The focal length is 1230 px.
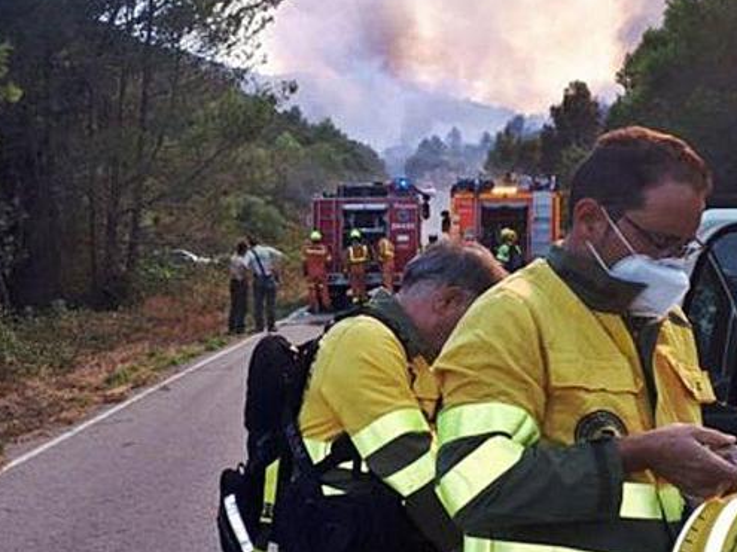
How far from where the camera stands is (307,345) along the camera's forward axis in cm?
302

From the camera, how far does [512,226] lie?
978 inches

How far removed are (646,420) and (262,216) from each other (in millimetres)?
44978

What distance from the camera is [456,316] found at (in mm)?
2768

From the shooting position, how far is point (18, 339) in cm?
1804

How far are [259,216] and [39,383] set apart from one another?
106 ft

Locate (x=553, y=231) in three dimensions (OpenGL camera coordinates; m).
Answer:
(3.65, 0.88, -24.65)

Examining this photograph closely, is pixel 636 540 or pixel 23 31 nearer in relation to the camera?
pixel 636 540

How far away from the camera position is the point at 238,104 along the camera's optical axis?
25.9 m

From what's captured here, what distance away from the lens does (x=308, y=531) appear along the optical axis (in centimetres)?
272

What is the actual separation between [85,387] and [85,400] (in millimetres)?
1237

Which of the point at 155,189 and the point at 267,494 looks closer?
the point at 267,494

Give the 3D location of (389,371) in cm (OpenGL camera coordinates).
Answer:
(4, -21, -267)

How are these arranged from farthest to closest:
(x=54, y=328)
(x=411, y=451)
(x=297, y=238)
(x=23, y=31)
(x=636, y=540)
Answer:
1. (x=297, y=238)
2. (x=23, y=31)
3. (x=54, y=328)
4. (x=411, y=451)
5. (x=636, y=540)

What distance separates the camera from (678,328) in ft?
7.87

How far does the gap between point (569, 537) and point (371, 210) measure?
22800mm

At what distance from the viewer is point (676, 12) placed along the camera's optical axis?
31.2 metres

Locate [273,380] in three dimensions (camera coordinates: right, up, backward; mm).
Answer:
(-226, -247, -2899)

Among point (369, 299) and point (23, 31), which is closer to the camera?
point (369, 299)

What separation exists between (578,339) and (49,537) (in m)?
5.30

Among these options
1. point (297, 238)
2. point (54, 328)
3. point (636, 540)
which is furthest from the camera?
point (297, 238)

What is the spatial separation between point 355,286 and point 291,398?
19889 mm

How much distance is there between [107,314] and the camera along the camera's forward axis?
24383mm
